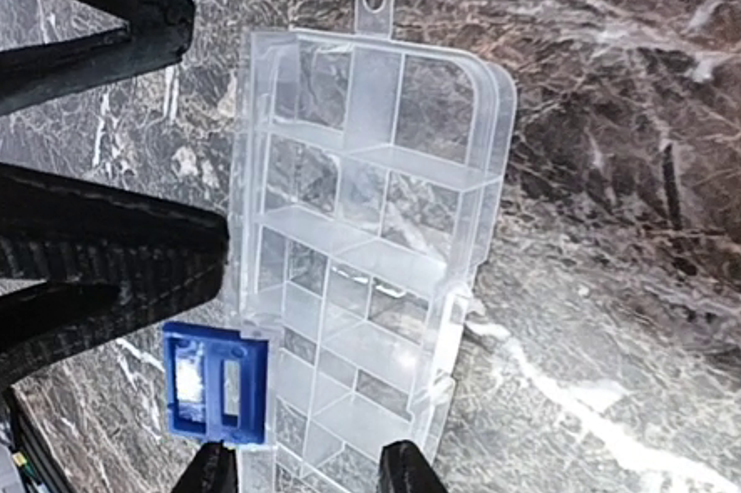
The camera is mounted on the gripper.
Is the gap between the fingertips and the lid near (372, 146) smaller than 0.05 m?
nope
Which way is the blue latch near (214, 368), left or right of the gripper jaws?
left
